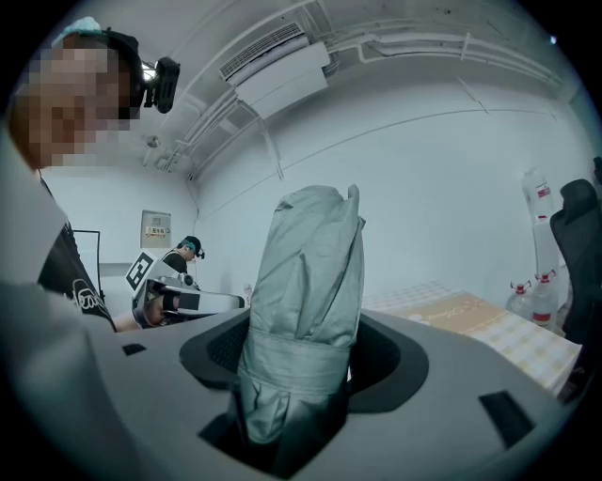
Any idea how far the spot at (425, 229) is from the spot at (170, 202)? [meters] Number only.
3.25
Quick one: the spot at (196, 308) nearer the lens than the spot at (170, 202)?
yes
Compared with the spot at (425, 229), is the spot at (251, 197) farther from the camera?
yes
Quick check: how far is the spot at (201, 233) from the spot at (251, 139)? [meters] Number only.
1.69
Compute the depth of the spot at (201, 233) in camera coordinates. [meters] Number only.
2.13
